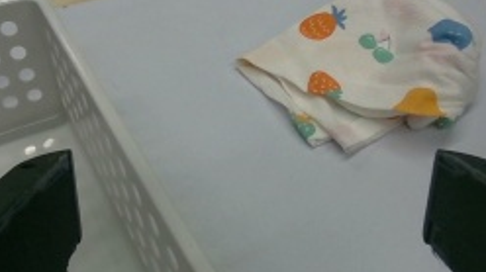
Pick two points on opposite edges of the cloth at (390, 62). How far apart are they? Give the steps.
Actual size ≈ 14.7 cm
Edges: (292, 122), (464, 19)
Size in pixels = √((464 − 292)² + (122 − 19)²) = 200 px
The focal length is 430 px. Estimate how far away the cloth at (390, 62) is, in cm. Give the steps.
Depth = focal length × actual size / size in pixels = 430 × 14.7 / 200 = 31.6 cm
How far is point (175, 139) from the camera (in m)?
0.275
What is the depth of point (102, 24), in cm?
36.4
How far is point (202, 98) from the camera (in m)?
0.304
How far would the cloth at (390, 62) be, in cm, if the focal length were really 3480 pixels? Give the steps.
Depth = focal length × actual size / size in pixels = 3480 × 14.7 / 200 = 255.8 cm
